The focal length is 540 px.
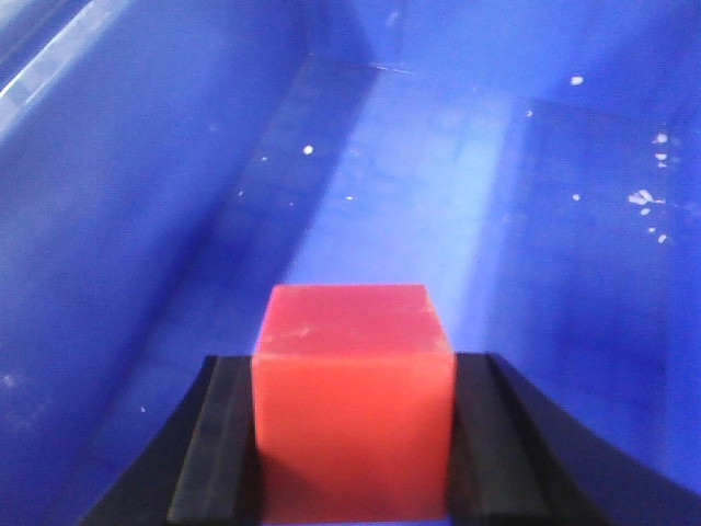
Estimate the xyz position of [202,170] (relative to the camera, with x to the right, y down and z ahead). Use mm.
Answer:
(-97, -49, 358)

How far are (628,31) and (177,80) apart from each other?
0.314 m

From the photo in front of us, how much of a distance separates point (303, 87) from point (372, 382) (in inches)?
16.30

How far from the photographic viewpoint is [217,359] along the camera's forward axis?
0.111 meters

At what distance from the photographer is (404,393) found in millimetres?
94

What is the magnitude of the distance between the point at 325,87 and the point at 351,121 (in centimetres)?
4.6

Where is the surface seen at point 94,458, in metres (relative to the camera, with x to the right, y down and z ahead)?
(-0.140, 0.116, 0.300)

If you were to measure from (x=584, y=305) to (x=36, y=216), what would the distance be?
0.315 metres

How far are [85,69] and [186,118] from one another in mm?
87

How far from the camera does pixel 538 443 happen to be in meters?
0.082

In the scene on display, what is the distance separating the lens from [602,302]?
0.358 m

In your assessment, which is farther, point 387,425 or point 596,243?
point 596,243

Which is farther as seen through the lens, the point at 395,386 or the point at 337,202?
the point at 337,202

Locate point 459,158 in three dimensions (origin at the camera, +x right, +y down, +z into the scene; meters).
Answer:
(0.085, -0.068, 0.427)

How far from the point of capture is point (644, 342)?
1.123 feet

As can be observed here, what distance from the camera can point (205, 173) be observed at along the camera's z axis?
14.27 inches

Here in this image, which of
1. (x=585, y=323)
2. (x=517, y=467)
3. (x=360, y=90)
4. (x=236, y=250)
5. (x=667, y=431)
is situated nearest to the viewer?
(x=517, y=467)

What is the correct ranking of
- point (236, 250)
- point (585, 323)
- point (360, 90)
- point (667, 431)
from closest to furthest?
point (667, 431), point (585, 323), point (236, 250), point (360, 90)

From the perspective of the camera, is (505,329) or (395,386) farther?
(505,329)

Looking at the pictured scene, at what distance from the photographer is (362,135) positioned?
0.441 metres

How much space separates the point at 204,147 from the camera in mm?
354

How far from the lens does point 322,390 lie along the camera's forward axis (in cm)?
9.2

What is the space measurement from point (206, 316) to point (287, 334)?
26.4 centimetres
